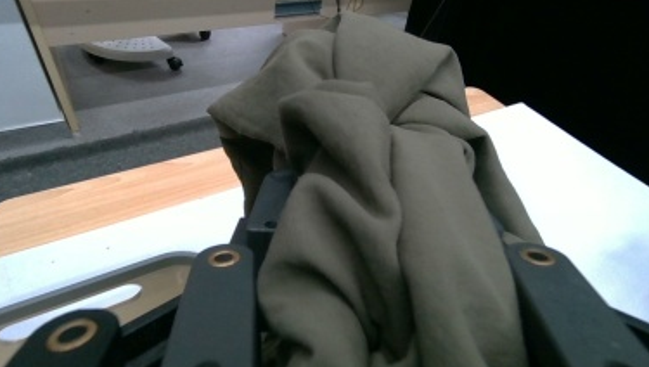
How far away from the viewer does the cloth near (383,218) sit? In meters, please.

Somewhere near 0.071 m.

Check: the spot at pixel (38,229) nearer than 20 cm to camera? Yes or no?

no

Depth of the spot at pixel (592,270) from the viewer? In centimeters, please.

I'd say 43.6 cm.

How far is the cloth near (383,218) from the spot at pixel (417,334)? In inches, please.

Roughly 0.8 in.

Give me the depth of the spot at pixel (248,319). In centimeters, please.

Estimated at 6.0 cm.

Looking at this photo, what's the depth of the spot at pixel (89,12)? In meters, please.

Somewhere near 1.143 m.

